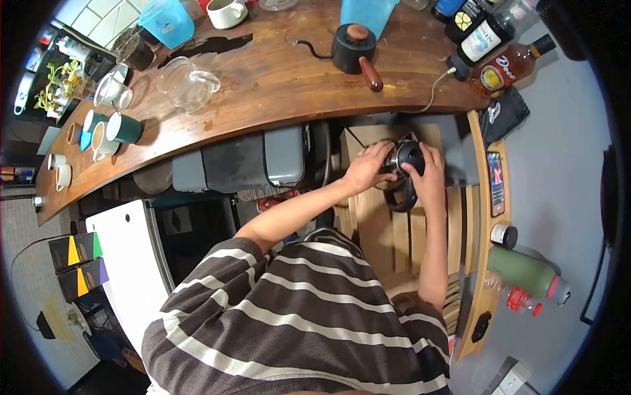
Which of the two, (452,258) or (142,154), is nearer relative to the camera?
(142,154)

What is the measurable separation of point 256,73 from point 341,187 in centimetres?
29.7

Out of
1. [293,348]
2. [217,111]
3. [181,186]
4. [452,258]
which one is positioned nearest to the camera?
[293,348]

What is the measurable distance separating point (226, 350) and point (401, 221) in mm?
650

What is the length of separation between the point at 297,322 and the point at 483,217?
1.604 feet

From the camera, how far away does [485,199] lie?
35.7cm

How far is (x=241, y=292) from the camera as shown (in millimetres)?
245

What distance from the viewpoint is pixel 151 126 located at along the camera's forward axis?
0.347 metres

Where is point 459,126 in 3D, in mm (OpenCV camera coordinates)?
(524, -245, 525)

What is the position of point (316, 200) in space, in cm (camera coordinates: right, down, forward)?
(1.7, 0.7, 40.5)

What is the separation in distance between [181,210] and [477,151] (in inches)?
55.13

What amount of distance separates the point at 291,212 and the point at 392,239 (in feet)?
1.477

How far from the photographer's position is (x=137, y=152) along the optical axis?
35.1 centimetres

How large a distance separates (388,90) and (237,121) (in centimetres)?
29.7

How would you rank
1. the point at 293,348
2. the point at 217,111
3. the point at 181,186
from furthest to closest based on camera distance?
the point at 181,186 > the point at 217,111 > the point at 293,348

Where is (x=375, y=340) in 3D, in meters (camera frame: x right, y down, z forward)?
(0.086, 0.185, 0.202)

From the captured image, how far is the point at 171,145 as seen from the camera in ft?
1.145

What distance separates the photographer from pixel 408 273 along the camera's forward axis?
2.248ft

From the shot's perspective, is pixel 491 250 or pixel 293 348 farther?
pixel 491 250

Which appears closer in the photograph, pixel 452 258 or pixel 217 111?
pixel 217 111

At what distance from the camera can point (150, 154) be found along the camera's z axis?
35.2 cm

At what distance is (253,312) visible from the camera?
20.6 cm

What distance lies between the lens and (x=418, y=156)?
1.328 feet
